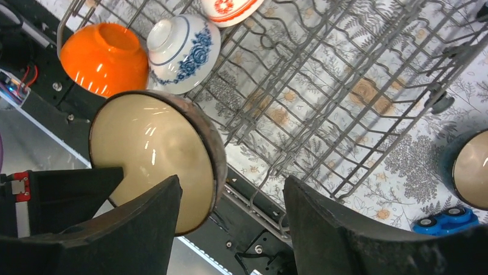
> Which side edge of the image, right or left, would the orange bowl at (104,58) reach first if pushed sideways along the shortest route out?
Left
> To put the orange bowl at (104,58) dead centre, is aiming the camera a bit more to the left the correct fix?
Yes
